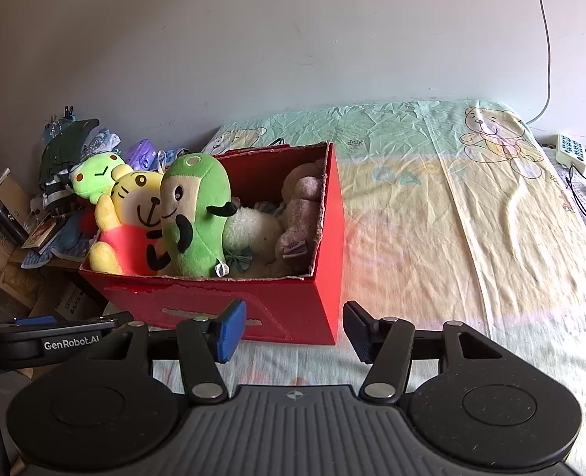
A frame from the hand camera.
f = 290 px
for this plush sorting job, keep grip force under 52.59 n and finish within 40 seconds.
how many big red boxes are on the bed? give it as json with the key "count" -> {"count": 1}
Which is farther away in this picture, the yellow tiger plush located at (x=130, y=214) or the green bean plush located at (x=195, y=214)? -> the yellow tiger plush
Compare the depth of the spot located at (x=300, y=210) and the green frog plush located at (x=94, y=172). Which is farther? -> the green frog plush
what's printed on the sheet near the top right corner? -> a cartoon bear
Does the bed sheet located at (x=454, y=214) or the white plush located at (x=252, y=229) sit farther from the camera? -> the bed sheet
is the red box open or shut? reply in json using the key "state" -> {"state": "open"}
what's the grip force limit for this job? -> the grip force has to stay under 52.59 n.
